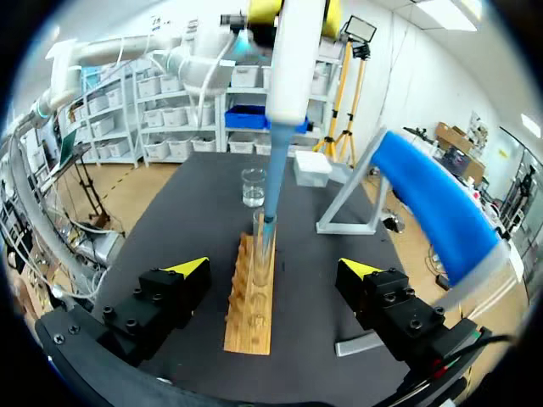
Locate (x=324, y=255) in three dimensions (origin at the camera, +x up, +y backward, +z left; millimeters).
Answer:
(-125, -367, -107)

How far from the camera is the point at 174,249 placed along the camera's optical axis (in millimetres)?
339

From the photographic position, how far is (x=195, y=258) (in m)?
0.33

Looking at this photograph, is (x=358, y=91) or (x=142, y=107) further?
(x=142, y=107)

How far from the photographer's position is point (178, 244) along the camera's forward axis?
13.84 inches

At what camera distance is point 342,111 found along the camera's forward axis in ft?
6.56

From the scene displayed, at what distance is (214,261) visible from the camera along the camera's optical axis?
13.14 inches

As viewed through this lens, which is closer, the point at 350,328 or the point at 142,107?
the point at 350,328

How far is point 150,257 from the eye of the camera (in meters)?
0.31

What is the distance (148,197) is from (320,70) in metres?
2.11

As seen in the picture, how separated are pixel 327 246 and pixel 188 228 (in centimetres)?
33.1

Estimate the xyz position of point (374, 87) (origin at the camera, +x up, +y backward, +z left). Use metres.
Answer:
(1.467, -1.772, -1.318)

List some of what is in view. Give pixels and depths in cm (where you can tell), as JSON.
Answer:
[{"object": "pipette", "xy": [293, 69], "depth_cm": 8.0}, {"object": "tube", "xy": [261, 246], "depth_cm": 17.0}, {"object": "glass beaker", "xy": [253, 187]}, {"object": "rack", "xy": [252, 300], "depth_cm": 20.4}]

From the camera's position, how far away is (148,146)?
176.9cm

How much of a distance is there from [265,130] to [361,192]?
1391mm

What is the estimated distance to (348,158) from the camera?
7.681 ft

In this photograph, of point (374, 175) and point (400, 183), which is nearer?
point (400, 183)

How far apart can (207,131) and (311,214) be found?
206.4 centimetres
